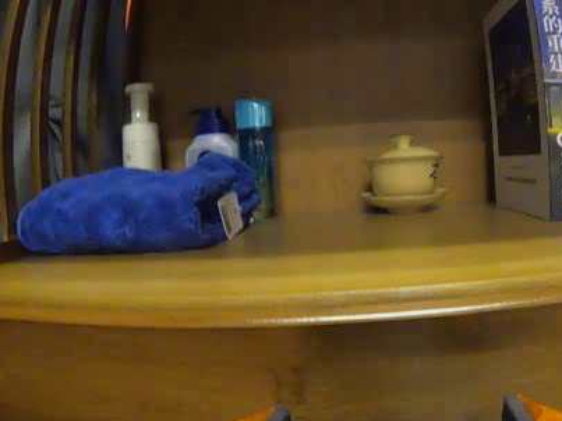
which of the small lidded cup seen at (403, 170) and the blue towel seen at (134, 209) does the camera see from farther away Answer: the small lidded cup
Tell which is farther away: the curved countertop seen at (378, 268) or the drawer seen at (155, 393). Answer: the curved countertop
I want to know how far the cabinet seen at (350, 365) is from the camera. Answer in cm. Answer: 18.0 cm
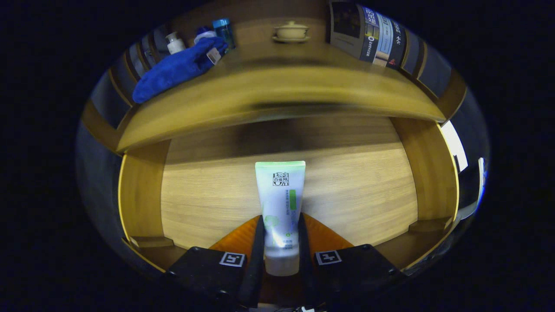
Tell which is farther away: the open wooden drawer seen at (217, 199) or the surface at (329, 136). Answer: the surface at (329, 136)
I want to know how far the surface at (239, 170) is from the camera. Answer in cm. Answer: 22.2 cm
